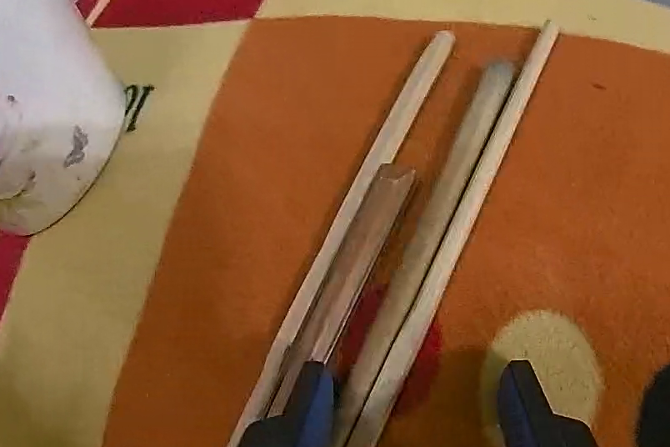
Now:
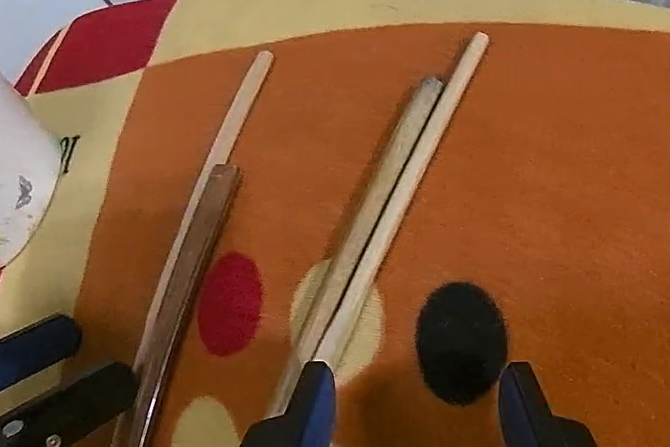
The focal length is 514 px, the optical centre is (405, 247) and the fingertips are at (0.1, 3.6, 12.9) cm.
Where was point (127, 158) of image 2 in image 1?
[221, 126]
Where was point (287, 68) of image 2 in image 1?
[465, 59]
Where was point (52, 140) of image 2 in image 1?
[117, 86]
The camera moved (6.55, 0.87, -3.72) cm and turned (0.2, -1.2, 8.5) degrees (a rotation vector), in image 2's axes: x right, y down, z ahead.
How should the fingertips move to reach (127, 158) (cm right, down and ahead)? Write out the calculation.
In image 1: (221, 126)
Lens distortion: too large to triangulate
Depth by eye: about 21.8 cm
Right of the camera: about -13.4 cm
Down from the camera: about -4.2 cm
From the fingertips = (right, down, depth) - fingertips = (-13.4, -4.2, 21.8) - (0.1, 3.6, 12.9) = (-13.5, -7.8, 8.9) cm
Would closing now pinch that exact spot? no
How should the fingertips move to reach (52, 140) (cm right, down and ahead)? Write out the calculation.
In image 1: (117, 86)
Lens distortion: too large to triangulate
Depth by eye: about 23.3 cm
Right of the camera: about -19.7 cm
Down from the camera: about -6.0 cm
From the fingertips = (right, down, depth) - fingertips = (-19.7, -6.0, 23.3) - (0.1, 3.6, 12.9) = (-19.8, -9.6, 10.4) cm
Would closing now pinch that exact spot? no
